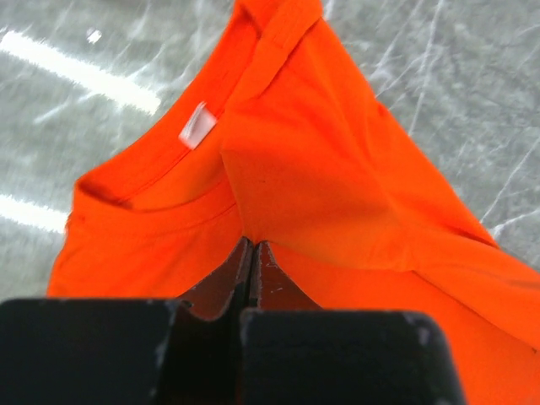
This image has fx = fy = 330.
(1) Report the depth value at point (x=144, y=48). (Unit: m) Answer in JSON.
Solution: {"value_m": 0.219}
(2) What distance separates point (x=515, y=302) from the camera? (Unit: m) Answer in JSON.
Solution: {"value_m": 0.295}
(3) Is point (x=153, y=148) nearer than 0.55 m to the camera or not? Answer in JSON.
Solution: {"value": true}
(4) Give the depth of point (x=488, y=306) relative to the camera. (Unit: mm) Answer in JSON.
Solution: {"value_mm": 292}
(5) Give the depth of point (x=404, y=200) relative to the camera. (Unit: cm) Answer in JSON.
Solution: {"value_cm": 26.2}
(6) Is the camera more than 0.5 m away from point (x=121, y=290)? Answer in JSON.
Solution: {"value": false}
